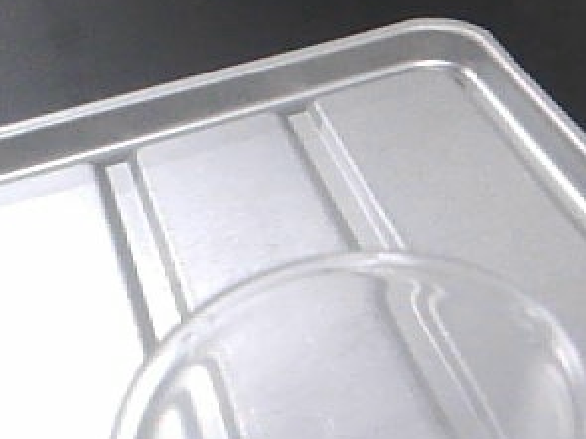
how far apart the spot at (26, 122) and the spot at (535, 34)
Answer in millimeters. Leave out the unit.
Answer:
140
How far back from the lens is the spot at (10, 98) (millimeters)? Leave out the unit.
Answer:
279
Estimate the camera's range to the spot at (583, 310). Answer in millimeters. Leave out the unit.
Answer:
190
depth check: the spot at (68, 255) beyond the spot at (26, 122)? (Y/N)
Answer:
N
